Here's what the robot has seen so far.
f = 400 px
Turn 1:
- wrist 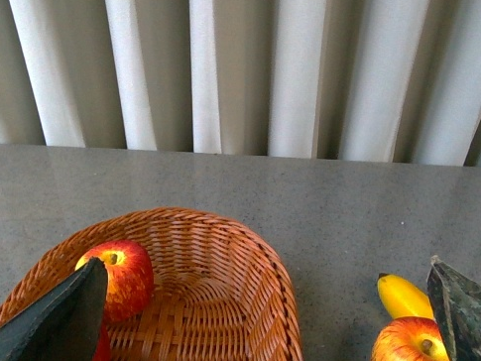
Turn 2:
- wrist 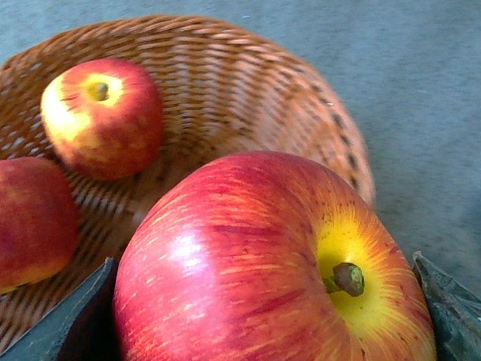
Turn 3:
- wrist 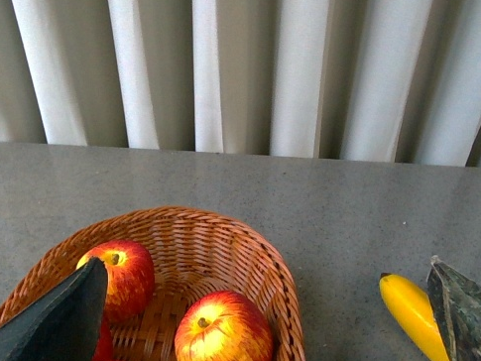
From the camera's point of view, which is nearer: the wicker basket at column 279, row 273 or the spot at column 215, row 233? The wicker basket at column 279, row 273.
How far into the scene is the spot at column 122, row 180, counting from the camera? 23.9 in.
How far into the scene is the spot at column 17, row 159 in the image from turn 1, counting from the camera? 26.2 in.
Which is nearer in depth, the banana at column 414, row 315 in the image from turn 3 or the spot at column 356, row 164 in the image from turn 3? The banana at column 414, row 315 in the image from turn 3.
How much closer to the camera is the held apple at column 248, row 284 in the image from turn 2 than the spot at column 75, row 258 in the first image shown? 11.9 in.
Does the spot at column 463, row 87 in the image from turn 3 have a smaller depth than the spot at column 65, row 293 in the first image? No.
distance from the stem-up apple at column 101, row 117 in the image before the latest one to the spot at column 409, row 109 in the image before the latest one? 9.9 in.
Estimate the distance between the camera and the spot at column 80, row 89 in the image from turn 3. 25.1 in.
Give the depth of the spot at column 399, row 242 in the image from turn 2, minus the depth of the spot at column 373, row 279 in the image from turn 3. -6.7 in.
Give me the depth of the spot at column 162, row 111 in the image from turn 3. 25.7 in.
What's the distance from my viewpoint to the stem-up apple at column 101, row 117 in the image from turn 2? 8.4 in.
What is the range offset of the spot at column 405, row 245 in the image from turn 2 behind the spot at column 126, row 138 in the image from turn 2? 2.0 in.
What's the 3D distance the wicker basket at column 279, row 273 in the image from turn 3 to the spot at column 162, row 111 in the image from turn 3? 15.9 in.
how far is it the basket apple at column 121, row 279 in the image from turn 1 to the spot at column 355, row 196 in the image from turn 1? 14.9 in.
